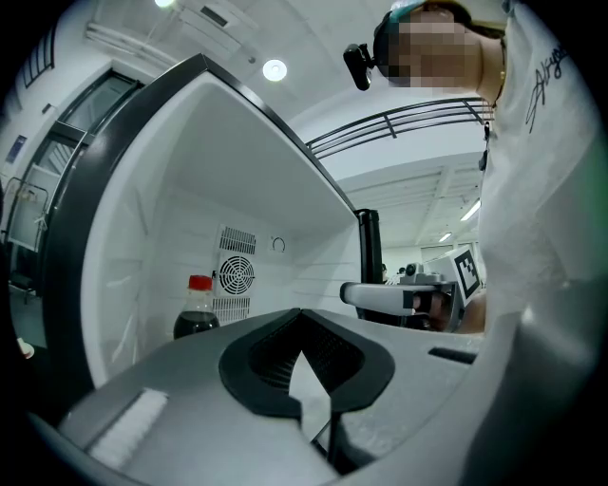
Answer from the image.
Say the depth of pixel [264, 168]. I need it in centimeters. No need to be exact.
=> 18 centimeters
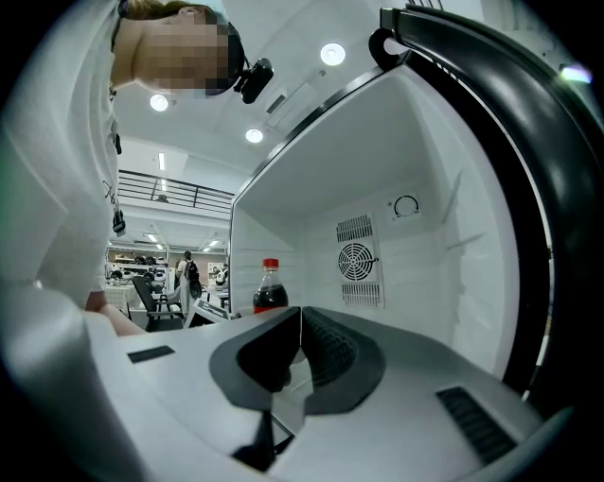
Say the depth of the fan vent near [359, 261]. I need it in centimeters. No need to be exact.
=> 31 centimeters
